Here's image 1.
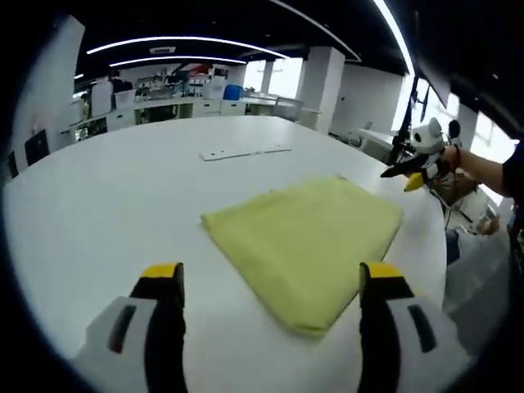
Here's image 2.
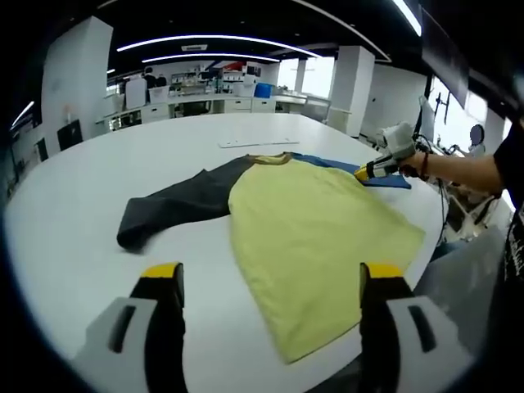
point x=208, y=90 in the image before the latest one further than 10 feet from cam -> no
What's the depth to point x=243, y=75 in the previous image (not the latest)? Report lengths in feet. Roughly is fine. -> 21
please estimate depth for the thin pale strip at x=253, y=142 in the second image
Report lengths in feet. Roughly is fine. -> 2
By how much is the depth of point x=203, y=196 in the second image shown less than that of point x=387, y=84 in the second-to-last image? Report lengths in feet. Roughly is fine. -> 10
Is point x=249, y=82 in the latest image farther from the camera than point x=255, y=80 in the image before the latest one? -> no
